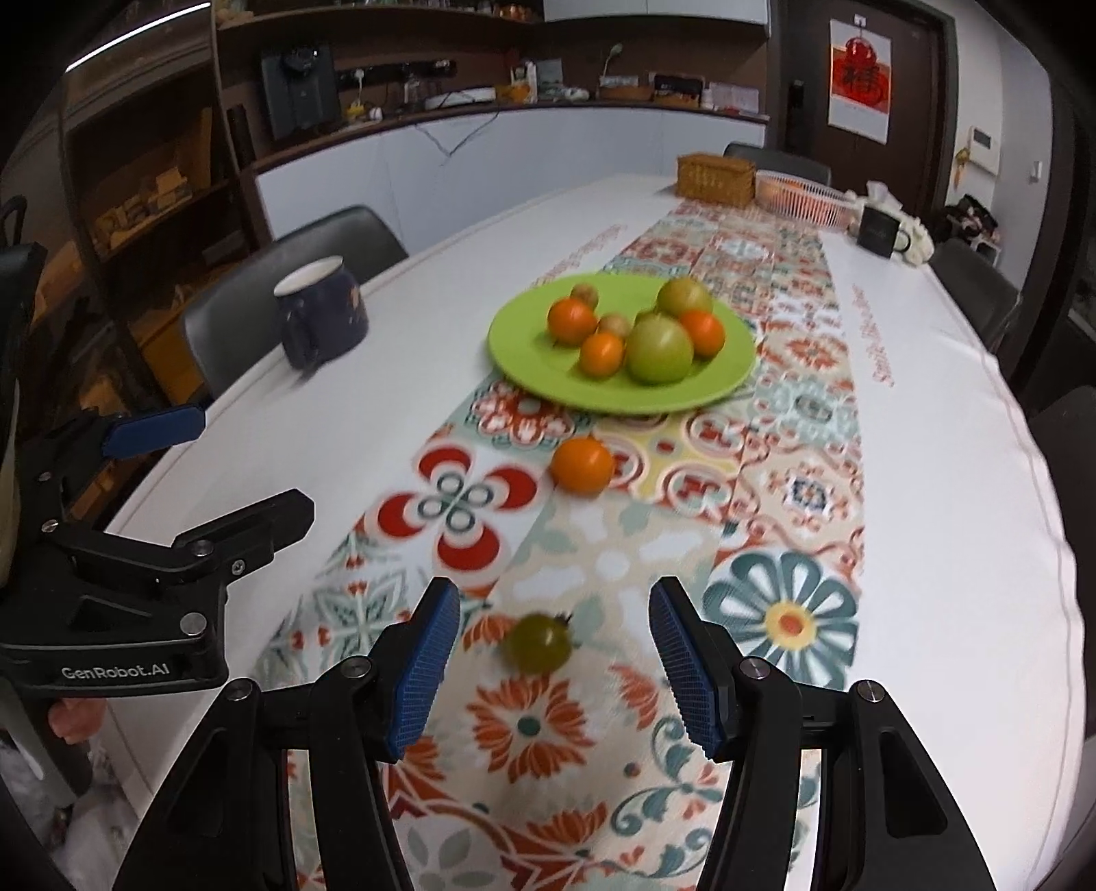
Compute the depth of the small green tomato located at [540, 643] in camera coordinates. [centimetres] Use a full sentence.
From the lens, the small green tomato located at [540, 643] is about 16.3 centimetres away.
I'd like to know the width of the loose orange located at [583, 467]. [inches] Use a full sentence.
The loose orange located at [583, 467] measures 1.4 inches across.
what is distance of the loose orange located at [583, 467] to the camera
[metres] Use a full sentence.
The range from the camera to the loose orange located at [583, 467] is 0.224 metres.
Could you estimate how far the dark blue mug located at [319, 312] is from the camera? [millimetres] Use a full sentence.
The estimated depth of the dark blue mug located at [319, 312] from the camera is 326 millimetres.
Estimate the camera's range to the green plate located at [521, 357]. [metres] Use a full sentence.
Looking through the camera, the green plate located at [521, 357] is about 0.311 metres away.
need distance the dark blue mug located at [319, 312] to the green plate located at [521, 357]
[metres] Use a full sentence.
The distance from the dark blue mug located at [319, 312] to the green plate located at [521, 357] is 0.201 metres.
